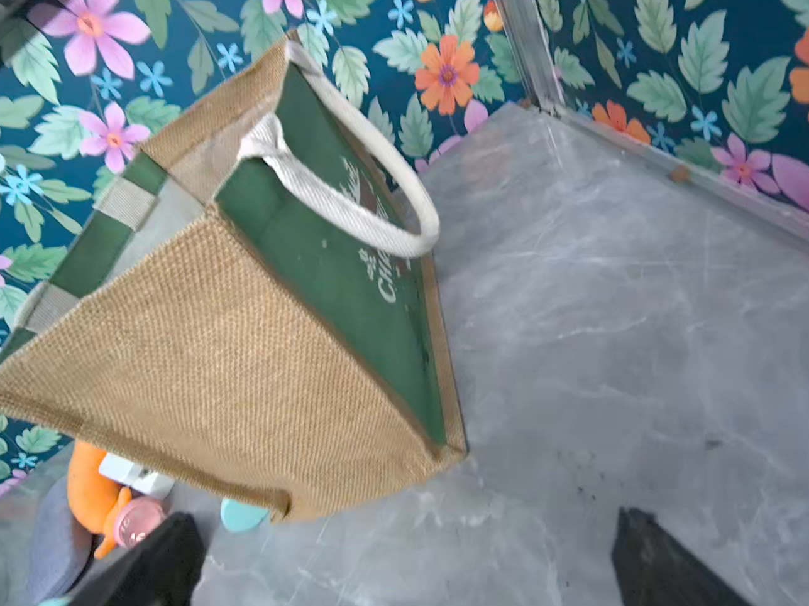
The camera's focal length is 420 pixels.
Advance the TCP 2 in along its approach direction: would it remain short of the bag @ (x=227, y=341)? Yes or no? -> yes
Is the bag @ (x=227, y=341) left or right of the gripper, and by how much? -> left by 3.1 in
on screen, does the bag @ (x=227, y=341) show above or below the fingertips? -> above
